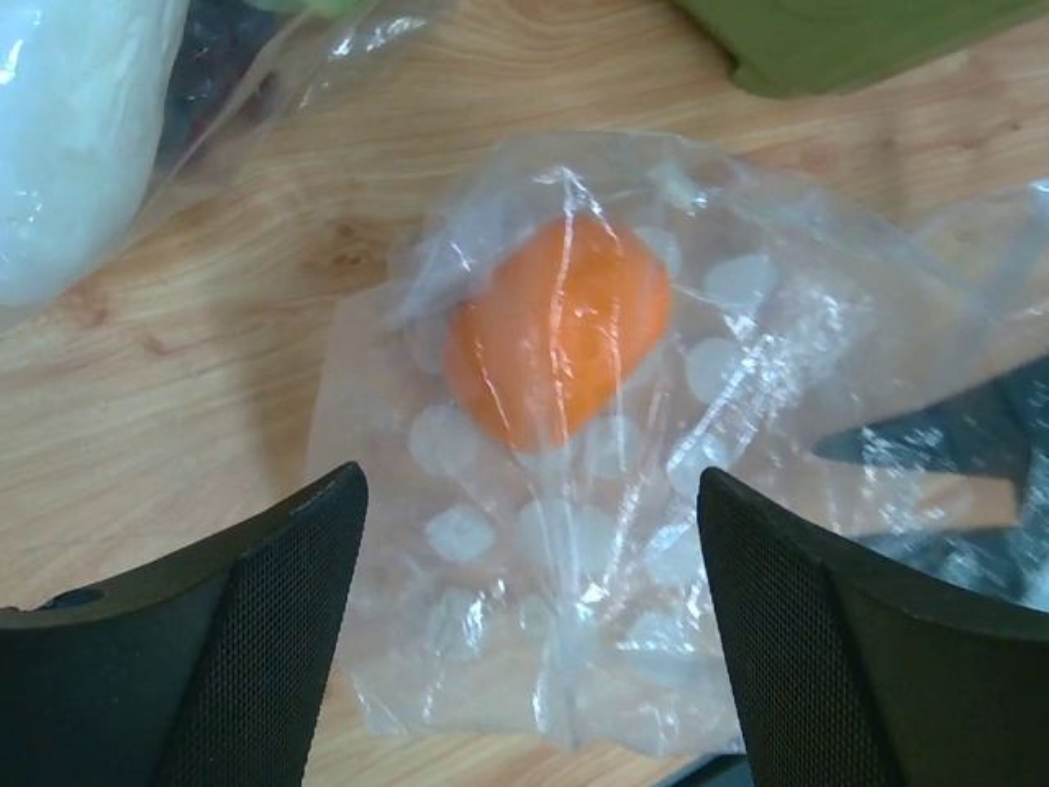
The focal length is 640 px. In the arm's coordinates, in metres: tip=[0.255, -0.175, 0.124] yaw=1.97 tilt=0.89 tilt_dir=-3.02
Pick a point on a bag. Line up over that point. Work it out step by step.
Bag: pixel (136, 105)
Spot straight below the gripper: (444, 446)
Gap right in the picture ~ -0.086 m
Gap up in the picture ~ 0.086 m
Picture right, in the arm's axes = (cos(yaw), sin(yaw)) = (cos(1.97), sin(1.97)) = (-0.389, 0.921)
Picture up, in the arm's axes = (-sin(yaw), cos(yaw)) = (-0.921, -0.389)
Move = gap right * picture right + gap up * picture up = -0.086 * (-0.389, 0.921) + 0.086 * (-0.921, -0.389) = (-0.046, -0.113) m
Target = tip + move = (0.255, -0.175) + (-0.046, -0.113) = (0.209, -0.288) m
Length of the move = sqrt((-0.046)**2 + (-0.113)**2) = 0.122 m
Lined up already (within 0.02 m)? 0.122 >= 0.02, so no
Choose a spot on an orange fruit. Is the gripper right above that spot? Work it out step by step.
Orange fruit: pixel (569, 315)
Spot straight below the gripper: (444, 446)
Gap right in the picture ~ 0.025 m
Gap up in the picture ~ 0.045 m
Picture right, in the arm's axes = (cos(yaw), sin(yaw)) = (cos(1.97), sin(1.97)) = (-0.389, 0.921)
Picture up, in the arm's axes = (-sin(yaw), cos(yaw)) = (-0.921, -0.389)
Move = gap right * picture right + gap up * picture up = 0.025 * (-0.389, 0.921) + 0.045 * (-0.921, -0.389) = (-0.051, 0.006) m
Target = tip + move = (0.255, -0.175) + (-0.051, 0.006) = (0.204, -0.169) m
Length of the move = sqrt((-0.051)**2 + 0.006**2) = 0.051 m
Lined up (within 0.02 m)? 0.051 >= 0.02, so no
